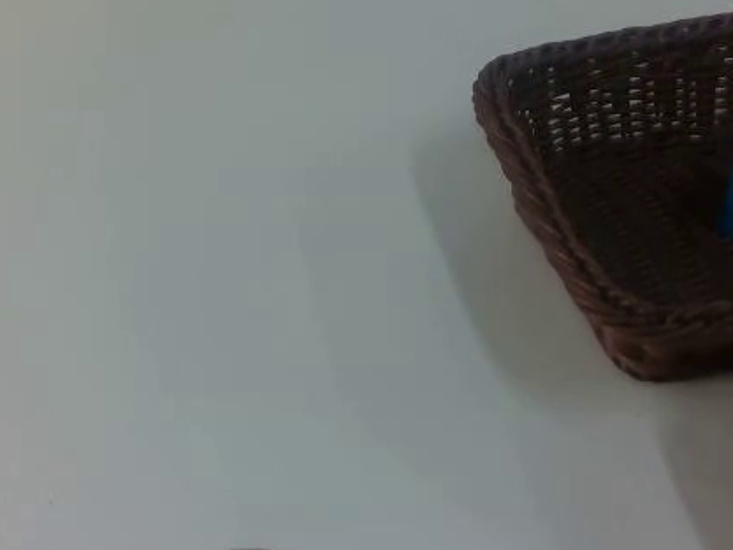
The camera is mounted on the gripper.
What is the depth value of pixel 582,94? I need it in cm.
about 55.7 cm

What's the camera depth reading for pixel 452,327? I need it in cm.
about 51.4 cm

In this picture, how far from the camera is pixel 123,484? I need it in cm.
about 45.1 cm

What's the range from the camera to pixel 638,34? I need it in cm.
about 55.7 cm

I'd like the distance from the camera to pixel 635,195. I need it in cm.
about 55.4 cm

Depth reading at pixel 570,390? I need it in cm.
about 48.9 cm

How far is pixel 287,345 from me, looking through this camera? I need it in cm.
about 50.5 cm

